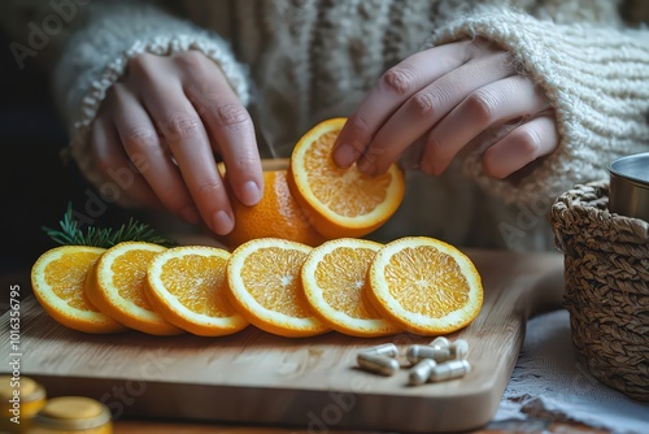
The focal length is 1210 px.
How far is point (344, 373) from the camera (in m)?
0.680
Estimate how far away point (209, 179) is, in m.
0.795
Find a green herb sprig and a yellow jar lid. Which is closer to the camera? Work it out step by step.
Green herb sprig: pixel (103, 233), depth ≈ 81.3 cm
Yellow jar lid: pixel (72, 408), depth ≈ 60.5 cm
Comparison: 60.5 < 81.3
Answer: yellow jar lid
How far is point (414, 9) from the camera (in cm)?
93.3
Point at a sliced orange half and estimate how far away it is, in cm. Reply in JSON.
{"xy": [340, 187], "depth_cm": 81.7}
